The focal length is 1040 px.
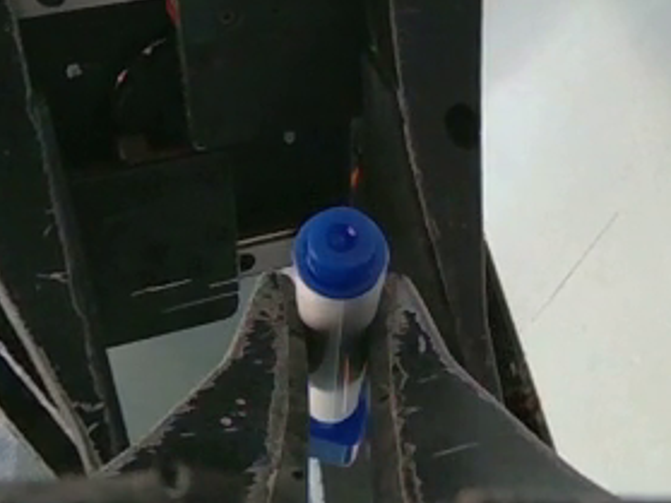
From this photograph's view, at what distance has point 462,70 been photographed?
0.668 ft

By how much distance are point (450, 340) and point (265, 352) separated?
0.324 ft

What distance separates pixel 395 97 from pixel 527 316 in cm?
32.4

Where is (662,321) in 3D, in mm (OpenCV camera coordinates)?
(141, 29, 448)

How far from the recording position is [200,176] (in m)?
0.220

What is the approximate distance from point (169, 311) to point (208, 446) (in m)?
0.151

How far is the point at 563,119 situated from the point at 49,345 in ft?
1.337

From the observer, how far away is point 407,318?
0.120 meters

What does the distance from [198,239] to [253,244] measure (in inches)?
0.60

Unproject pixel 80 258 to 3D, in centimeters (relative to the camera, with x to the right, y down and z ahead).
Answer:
(-4.6, 0.1, 18.9)

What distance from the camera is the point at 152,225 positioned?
0.222 metres

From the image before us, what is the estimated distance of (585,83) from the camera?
54.3 cm

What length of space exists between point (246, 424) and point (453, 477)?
0.81 inches

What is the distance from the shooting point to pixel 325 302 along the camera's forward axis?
4.82 inches

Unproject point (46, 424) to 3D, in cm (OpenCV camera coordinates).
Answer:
(-6.1, 3.6, 22.2)

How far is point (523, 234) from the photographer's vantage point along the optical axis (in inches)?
21.02

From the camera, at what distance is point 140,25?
0.205 m

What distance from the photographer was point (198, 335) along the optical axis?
24.4cm
